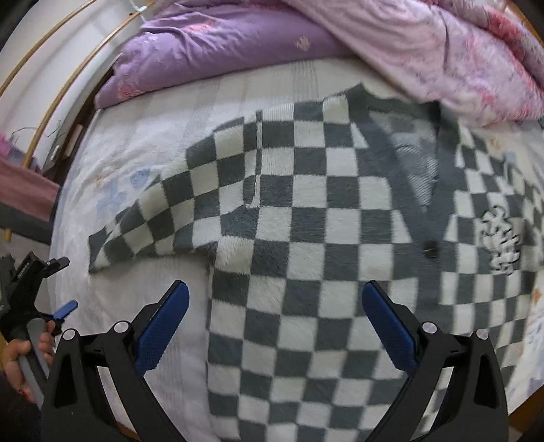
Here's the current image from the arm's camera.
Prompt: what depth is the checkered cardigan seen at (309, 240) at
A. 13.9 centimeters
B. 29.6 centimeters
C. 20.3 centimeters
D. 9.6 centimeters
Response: B.

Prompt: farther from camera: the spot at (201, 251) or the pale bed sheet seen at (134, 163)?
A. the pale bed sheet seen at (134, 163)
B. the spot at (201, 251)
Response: A.

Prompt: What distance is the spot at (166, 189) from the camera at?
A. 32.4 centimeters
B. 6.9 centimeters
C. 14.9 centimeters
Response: A.

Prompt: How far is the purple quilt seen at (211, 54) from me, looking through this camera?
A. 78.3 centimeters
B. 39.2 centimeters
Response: B.

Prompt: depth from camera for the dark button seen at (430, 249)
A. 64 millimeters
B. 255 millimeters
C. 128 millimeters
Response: B.

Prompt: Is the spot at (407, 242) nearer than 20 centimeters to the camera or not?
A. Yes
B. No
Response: B.

